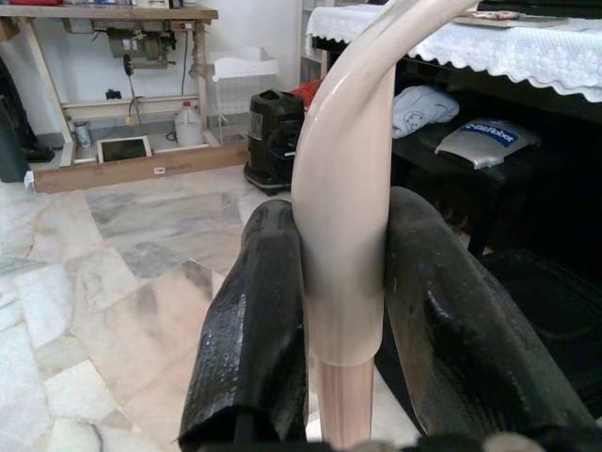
closer to camera: the surface at x=316, y=23 or the surface at x=349, y=194?

the surface at x=349, y=194

The surface at x=148, y=316 is it farther from camera than the surface at x=420, y=201? Yes or no?

yes

Tell me the distance between the surface at x=420, y=201 and the surface at x=349, y=194.

0.024 m

Work out whether the surface at x=342, y=151 or the surface at x=572, y=325 is the more distant one.

the surface at x=572, y=325

What's the distance to the surface at x=452, y=102 from the camera position?

1.137 m

I'd like to know the distance between the surface at x=148, y=316 and the surface at x=452, y=102.

1.086 m

